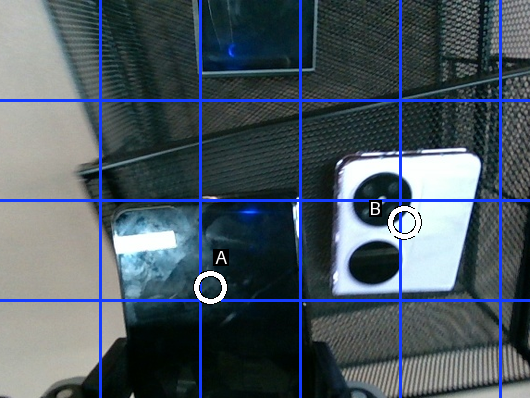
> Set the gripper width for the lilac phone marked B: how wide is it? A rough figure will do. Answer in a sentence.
My estimate is 8cm.
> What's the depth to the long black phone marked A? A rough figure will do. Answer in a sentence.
That's 14cm.
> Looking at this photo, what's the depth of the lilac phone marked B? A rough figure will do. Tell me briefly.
Around 20cm.
